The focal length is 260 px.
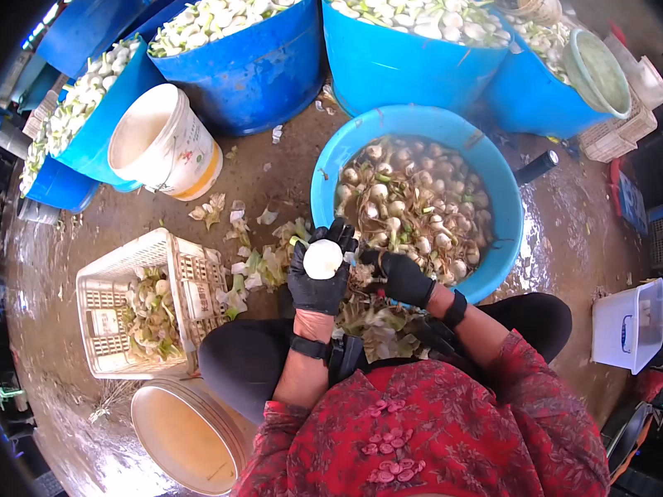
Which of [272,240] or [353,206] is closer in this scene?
[353,206]

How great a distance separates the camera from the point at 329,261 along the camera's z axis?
1.141 feet

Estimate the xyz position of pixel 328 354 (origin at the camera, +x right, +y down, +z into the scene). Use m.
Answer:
(-0.007, 0.151, 0.343)

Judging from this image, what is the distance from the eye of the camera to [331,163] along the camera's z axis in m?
0.62

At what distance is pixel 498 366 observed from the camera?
0.936ft

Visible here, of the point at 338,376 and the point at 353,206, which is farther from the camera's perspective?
the point at 353,206

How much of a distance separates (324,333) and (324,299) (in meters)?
0.05

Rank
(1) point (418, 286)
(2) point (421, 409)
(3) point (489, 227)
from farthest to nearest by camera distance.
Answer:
(3) point (489, 227) > (1) point (418, 286) > (2) point (421, 409)

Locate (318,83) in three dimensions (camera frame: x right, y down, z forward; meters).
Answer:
(-0.063, -0.633, 0.834)

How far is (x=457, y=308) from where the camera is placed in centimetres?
33.1

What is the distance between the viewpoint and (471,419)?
6.99 inches

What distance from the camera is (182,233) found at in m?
0.81

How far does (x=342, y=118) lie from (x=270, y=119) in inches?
10.12

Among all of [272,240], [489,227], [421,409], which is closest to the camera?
[421,409]

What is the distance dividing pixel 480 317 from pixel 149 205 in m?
1.15

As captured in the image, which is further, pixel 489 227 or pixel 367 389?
pixel 489 227

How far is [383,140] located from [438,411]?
680 mm

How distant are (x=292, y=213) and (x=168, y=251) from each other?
0.39 m

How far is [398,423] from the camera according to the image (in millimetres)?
204

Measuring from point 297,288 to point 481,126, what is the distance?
2.987 feet

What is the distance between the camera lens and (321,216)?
1.916ft

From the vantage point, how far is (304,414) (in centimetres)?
29.4

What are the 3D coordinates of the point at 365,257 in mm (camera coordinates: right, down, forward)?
(59, 15, 441)
